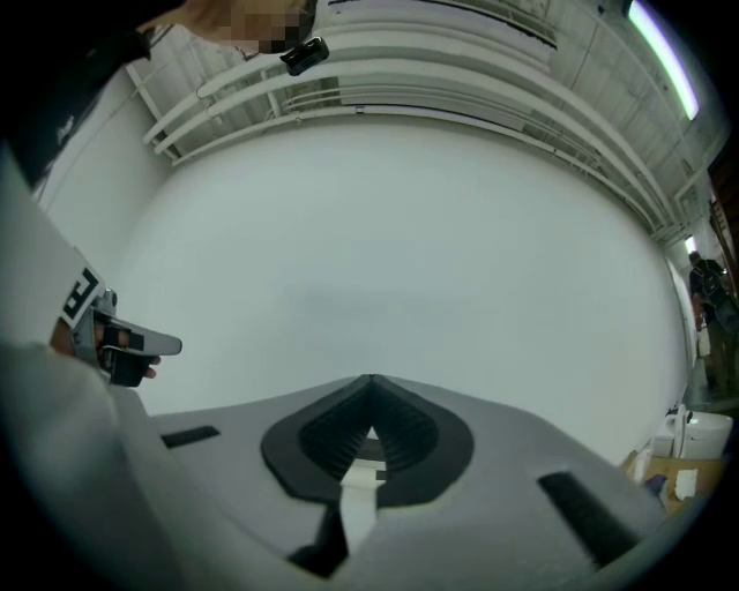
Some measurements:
(1) Compute the depth of the surface at 281,179 in camera coordinates. (Unit: mm) A rough figure will do.
Solution: The surface at 281,179 is at a depth of 662mm.
(2) Would you say the surface at 479,311 or the surface at 256,176 is farther from the camera?
Solution: Depth comparison of the surface at 479,311 and the surface at 256,176: the farther is the surface at 256,176.
(3) Depth estimate for the surface at 256,159, please. (Unit: mm) A rough figure will do.
Solution: The surface at 256,159 is at a depth of 784mm.
(4) Camera distance of the surface at 239,245 in mm? A rough figure will do.
Solution: The image puts the surface at 239,245 at a depth of 527mm.
(5) Quick one: depth of the surface at 520,341 in mm? A rough figure will do.
Solution: The depth of the surface at 520,341 is 368mm.
